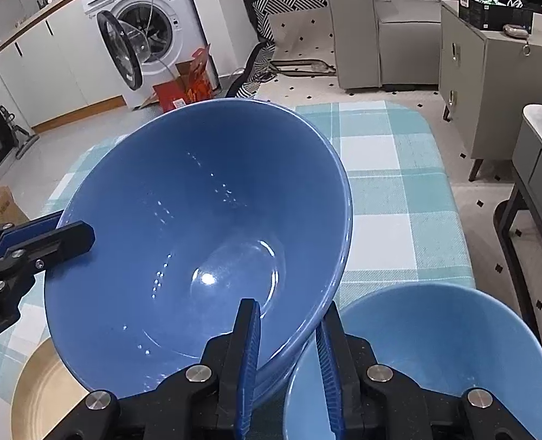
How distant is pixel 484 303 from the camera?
0.180 m

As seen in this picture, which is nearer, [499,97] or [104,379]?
[104,379]

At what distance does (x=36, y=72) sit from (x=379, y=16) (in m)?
2.269

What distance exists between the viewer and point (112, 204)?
0.199 metres

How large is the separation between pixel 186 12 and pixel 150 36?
24.3 centimetres

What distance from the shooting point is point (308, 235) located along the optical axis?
167 millimetres

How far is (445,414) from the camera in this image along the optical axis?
6.3 centimetres

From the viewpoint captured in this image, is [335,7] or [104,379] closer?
[104,379]

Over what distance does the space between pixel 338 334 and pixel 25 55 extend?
2.681 metres

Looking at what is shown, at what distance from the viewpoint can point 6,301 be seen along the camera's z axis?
10.8cm

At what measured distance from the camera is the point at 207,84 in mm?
1638

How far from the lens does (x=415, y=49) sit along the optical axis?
1.147 m

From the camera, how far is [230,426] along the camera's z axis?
6.3 cm

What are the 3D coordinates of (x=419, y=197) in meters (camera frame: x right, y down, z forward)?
(0.172, -0.027, 0.359)

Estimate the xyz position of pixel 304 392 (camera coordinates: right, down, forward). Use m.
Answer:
(0.020, 0.103, 0.180)

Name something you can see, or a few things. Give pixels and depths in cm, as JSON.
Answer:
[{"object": "smaller bowl", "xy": [460, 347], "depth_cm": 19.7}, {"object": "big blue bowl", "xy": [195, 245], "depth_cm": 22.2}]

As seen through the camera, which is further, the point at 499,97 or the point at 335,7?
the point at 335,7

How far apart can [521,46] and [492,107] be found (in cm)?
19.2
